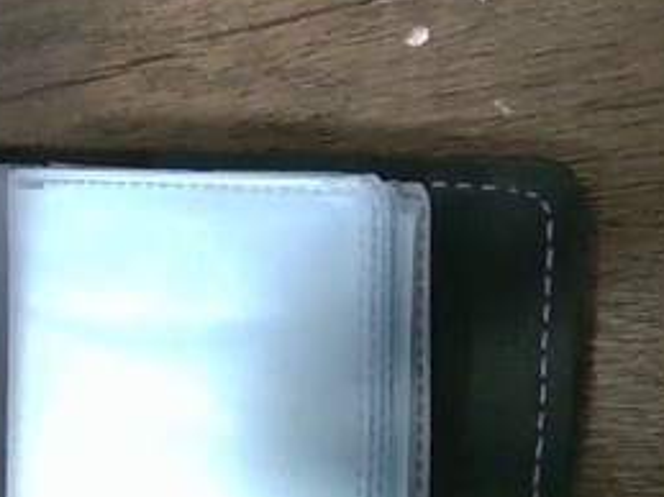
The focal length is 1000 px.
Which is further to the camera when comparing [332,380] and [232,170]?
[232,170]

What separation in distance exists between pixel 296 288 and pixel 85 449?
0.038 meters

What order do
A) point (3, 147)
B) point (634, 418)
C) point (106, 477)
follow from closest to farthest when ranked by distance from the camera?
point (634, 418) → point (106, 477) → point (3, 147)

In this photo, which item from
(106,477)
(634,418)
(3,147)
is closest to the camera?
(634,418)

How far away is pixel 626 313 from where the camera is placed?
0.347 feet

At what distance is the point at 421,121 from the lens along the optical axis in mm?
118

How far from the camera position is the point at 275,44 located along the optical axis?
0.129 metres

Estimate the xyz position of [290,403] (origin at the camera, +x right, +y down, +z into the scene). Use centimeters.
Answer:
(-0.5, 1.8, 11.4)

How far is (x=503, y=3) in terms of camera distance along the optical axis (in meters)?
0.112

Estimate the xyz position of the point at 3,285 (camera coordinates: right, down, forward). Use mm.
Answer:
(-45, 5, 140)

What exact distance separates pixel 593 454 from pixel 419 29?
5.3cm

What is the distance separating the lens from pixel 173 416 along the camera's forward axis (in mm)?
121

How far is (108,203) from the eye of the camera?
5.01 inches

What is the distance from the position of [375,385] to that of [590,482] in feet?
0.085

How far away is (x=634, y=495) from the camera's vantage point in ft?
0.347

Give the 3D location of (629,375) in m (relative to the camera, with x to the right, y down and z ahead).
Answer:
(0.032, 0.014, 0.106)

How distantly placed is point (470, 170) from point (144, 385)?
0.047 m

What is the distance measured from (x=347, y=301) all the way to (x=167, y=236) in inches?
0.99

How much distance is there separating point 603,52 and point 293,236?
0.040 metres

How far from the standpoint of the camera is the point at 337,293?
0.112m

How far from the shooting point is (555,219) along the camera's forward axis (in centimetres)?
10.8

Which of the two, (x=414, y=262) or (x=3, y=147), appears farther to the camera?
(x=3, y=147)

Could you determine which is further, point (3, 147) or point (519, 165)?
point (3, 147)
